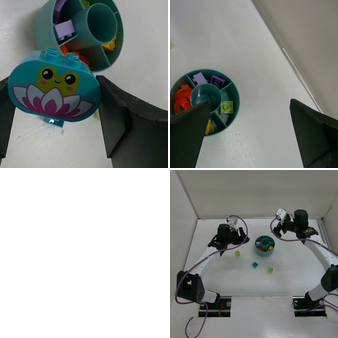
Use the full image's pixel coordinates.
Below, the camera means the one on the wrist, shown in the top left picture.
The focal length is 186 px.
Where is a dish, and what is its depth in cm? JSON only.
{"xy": [45, 18], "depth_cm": 28.1}
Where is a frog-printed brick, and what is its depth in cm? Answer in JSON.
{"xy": [54, 92], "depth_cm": 12.0}
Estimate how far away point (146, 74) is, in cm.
51.2
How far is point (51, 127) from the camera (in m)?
0.351
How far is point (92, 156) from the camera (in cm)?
39.6
